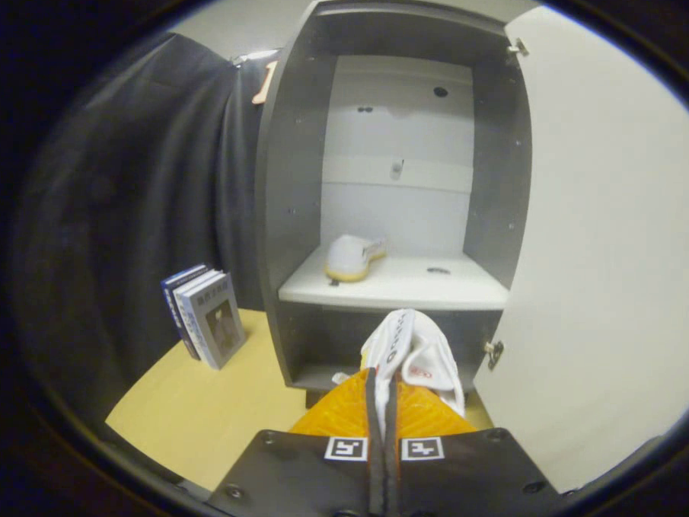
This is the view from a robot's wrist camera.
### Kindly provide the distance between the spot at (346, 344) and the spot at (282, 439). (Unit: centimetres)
42.8cm

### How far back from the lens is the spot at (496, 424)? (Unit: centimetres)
23.2cm

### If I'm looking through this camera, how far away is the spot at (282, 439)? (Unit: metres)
0.063m

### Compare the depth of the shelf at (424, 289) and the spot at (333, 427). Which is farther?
The shelf at (424, 289)

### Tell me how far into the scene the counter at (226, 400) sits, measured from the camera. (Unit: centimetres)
42.2cm

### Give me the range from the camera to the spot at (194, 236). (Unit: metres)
0.764m

